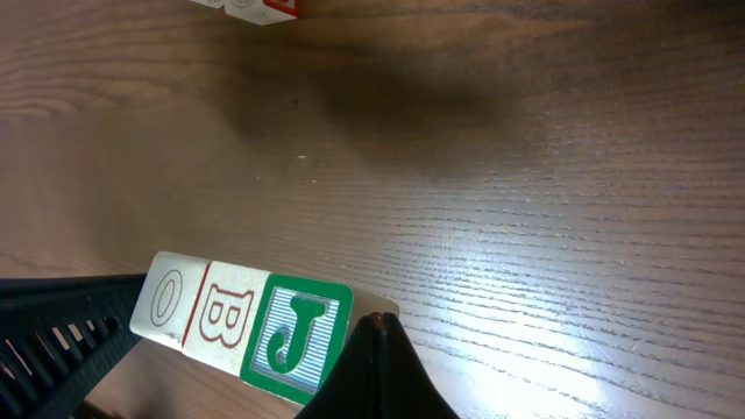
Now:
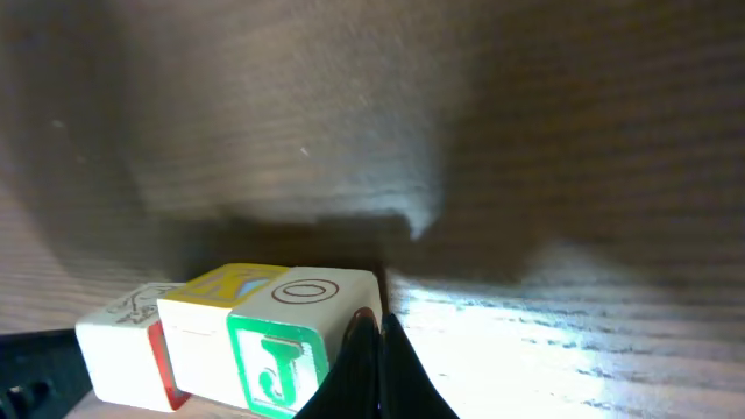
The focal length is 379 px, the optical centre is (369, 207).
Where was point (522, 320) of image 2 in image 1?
[610, 323]
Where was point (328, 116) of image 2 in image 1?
[502, 186]
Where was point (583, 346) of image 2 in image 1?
[648, 343]
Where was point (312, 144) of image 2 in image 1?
[488, 201]
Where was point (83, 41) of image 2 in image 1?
[334, 112]
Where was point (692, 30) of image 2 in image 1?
[738, 179]
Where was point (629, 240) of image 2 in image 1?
[685, 286]
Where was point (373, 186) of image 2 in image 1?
[524, 231]
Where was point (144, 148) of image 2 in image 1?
[365, 183]
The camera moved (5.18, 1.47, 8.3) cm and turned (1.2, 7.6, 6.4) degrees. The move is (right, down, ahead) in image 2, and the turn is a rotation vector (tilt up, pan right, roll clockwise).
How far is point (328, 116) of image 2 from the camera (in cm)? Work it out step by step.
Match in image 1: (502, 186)
Lens distortion: small
Without the rotation = (502, 186) rotated by (-1.2, -7.6, -6.4) degrees = (445, 183)
Disparity in x = 445 - 328 = 117 px
Pixels from centre = 445 - 369 = 76 px
Depth = (focal length * move right - pixels from centre * move ahead) / disparity = (379 * 5.18 - 76 * 8.3) / 117 = (1963.22 - 630.8) / 117 = 1332.42 / 117 = 11.4 cm
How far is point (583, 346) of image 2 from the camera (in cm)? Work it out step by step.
Match in image 1: (648, 343)
Lens distortion: small
Without the rotation = (648, 343) rotated by (-1.2, -7.6, -6.4) degrees = (591, 313)
Disparity in y = 313 - 346 = -33 px
Pixels from centre = 313 - 207 = 106 px
Depth = (focal length * move down - pixels from centre * move ahead) / disparity = (379 * 1.47 - 106 * 8.3) / (-33) = (557.13 - 879.8) / (-33) = -322.67 / (-33) = 9.8 cm
